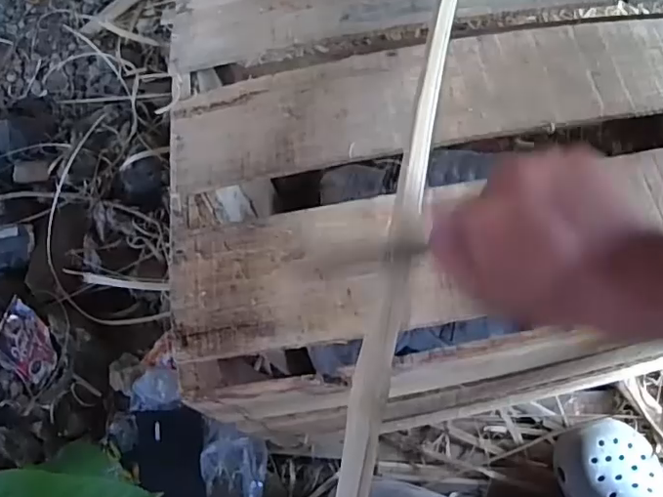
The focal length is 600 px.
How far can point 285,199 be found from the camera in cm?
78.5

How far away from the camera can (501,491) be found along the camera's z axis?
62.6 cm

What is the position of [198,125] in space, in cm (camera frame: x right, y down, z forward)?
(-10.2, -9.3, 44.1)

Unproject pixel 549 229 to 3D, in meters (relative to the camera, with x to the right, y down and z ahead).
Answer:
(0.099, -0.009, 0.261)

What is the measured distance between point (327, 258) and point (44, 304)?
1.819 ft

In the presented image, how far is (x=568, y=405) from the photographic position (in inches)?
25.96

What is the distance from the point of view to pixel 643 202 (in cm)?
36.6

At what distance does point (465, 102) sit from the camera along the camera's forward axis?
1.356 feet

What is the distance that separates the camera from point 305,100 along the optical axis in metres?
0.44

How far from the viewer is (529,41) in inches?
16.85

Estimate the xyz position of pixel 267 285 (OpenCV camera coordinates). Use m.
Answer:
(-0.040, 0.023, 0.379)

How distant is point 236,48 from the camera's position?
0.47m

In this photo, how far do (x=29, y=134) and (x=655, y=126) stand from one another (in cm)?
96.3

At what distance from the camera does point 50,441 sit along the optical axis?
708mm
